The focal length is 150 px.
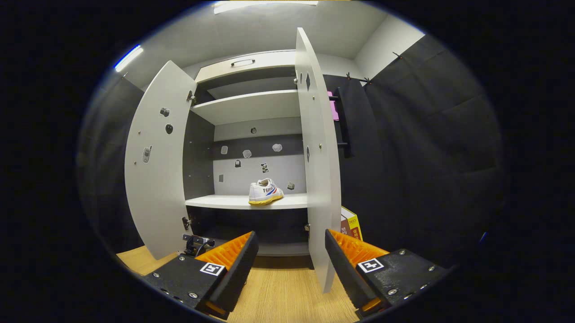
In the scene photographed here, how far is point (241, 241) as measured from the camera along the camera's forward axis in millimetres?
124

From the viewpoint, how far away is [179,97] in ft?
1.273

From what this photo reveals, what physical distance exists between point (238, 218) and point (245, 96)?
663 millimetres

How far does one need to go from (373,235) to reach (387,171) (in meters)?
0.521

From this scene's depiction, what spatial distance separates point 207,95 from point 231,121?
0.229 metres

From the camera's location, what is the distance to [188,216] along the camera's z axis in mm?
439

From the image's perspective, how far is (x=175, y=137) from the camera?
0.411 metres

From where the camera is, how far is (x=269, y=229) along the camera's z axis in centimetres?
62.3

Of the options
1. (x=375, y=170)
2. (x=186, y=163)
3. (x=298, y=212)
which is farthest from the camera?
(x=375, y=170)

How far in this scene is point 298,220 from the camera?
669 millimetres

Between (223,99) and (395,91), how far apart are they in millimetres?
1057

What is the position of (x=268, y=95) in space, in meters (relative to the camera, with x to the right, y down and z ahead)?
(-0.079, -0.318, 0.513)

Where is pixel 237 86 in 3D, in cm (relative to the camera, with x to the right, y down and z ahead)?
(-26.6, -46.7, 61.4)

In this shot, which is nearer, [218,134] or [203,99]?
[203,99]

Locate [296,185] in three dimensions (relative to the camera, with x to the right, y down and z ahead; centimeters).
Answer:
(4.2, 11.7, 72.1)

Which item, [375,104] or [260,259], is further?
[375,104]

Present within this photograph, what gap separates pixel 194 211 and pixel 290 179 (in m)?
0.496

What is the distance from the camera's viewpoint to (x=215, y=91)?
0.614 m

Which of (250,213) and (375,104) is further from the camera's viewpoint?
(375,104)

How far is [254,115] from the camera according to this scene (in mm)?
688

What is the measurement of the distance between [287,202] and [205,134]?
0.580m

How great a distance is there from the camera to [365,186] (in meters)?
0.827

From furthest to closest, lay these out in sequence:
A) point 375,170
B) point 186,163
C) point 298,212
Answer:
point 375,170, point 298,212, point 186,163
